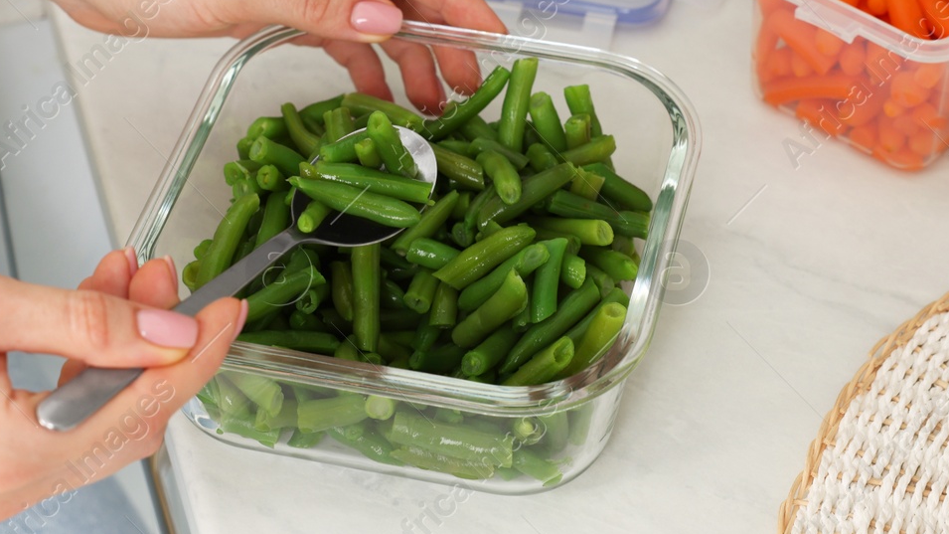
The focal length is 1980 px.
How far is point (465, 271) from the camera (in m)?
0.63
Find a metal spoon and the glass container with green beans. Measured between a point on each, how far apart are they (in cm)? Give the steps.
Metal spoon: at (228, 285), depth ≈ 58.8 cm
Glass container with green beans: at (456, 280), depth ≈ 63.4 cm
Gap across the image ≈ 6.8 cm
Depth gap = 63.4 − 58.8 = 4.6 cm
Distance = √(gap across the image² + depth gap²) = √(6.8² + 4.6²) = 8.2 cm
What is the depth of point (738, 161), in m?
0.73
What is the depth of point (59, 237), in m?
0.85
